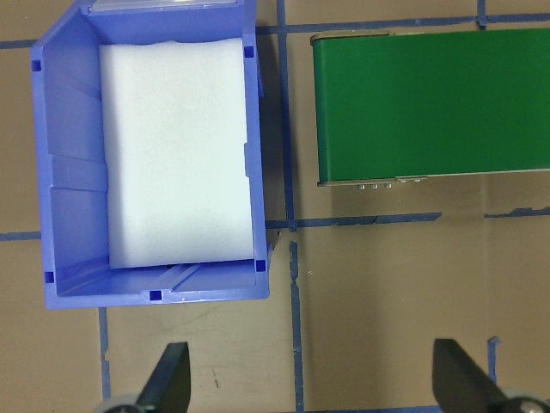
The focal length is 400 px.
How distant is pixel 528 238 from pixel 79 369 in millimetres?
584

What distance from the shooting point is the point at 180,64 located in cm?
46.2

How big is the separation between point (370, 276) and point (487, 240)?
150 millimetres

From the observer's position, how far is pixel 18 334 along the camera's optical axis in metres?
0.50

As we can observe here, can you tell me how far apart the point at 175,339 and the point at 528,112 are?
0.48 meters

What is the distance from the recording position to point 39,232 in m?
0.50

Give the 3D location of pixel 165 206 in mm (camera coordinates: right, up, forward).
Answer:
(-131, 1, 462)

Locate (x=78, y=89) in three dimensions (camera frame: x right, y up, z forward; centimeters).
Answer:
(-21.0, 12.4, 41.8)

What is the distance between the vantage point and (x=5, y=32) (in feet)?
1.63

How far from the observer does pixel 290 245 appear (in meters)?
0.49

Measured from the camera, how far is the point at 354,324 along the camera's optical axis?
1.622 feet

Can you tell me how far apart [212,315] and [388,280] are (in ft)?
0.73

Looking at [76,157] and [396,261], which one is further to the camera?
[396,261]

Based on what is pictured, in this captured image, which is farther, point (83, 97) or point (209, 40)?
point (209, 40)

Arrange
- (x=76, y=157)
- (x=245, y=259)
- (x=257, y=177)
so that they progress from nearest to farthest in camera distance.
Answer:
(x=257, y=177)
(x=76, y=157)
(x=245, y=259)

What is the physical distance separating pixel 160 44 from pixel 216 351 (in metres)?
0.38

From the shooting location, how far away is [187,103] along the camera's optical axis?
0.46 m

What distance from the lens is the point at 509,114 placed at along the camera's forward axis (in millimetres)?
414

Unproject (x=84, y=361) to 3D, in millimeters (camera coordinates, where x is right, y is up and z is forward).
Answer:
(-245, -196, 502)

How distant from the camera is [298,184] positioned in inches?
19.38

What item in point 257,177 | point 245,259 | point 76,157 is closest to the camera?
point 257,177

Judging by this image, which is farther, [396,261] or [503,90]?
[396,261]

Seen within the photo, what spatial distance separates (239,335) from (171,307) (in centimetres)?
9.2
